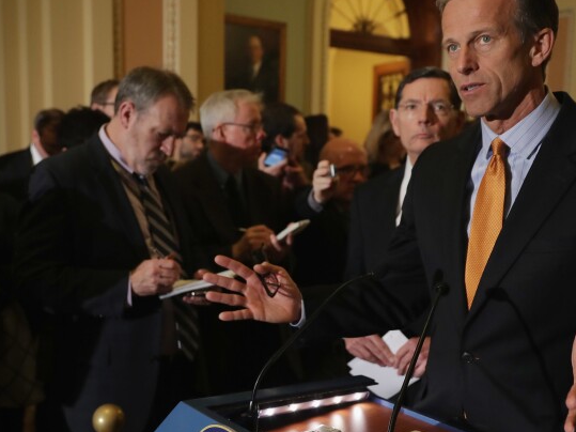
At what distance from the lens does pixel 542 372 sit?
127 centimetres

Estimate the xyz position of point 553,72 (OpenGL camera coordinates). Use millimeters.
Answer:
(3492, 1895, -9070)

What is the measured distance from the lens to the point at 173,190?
246 centimetres

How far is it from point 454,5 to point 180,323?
1418mm

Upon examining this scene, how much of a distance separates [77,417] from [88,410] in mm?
47

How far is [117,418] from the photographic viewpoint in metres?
1.04

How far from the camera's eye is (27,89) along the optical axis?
519 cm

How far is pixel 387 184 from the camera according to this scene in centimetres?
238

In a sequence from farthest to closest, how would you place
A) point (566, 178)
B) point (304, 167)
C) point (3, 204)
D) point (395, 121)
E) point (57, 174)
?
point (304, 167), point (3, 204), point (395, 121), point (57, 174), point (566, 178)

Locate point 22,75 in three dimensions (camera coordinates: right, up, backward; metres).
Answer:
(-2.03, 1.08, -5.21)

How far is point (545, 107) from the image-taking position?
1355 millimetres

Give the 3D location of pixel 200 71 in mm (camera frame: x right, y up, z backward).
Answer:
(-650, 1073, -5054)

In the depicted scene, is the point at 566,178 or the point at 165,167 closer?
the point at 566,178

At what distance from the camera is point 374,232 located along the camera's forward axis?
2.33m

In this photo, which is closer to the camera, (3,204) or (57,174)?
(57,174)

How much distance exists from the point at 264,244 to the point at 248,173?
1.95ft

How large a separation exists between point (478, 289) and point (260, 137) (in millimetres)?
1936

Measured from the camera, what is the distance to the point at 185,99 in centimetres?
226

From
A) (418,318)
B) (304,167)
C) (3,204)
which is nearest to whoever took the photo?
(418,318)

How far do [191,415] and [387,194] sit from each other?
4.74 feet

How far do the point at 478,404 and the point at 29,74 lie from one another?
471 centimetres

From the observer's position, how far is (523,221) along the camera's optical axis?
1.27 meters
